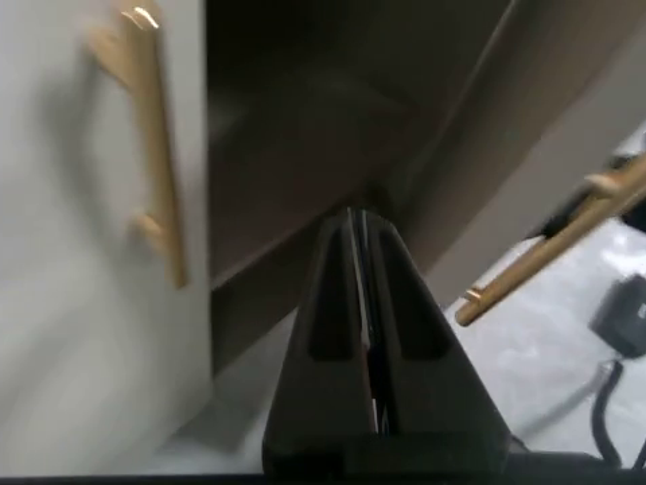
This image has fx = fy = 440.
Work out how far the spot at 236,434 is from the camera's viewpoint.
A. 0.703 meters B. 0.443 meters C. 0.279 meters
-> A
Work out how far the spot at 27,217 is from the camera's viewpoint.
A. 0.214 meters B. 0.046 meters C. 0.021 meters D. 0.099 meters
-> A
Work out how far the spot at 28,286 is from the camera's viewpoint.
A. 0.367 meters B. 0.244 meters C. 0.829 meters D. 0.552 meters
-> B
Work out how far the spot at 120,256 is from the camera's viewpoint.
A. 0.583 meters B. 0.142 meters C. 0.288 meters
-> C
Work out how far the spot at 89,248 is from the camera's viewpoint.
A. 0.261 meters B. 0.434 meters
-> A
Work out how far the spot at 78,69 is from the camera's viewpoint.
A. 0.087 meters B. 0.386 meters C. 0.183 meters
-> C
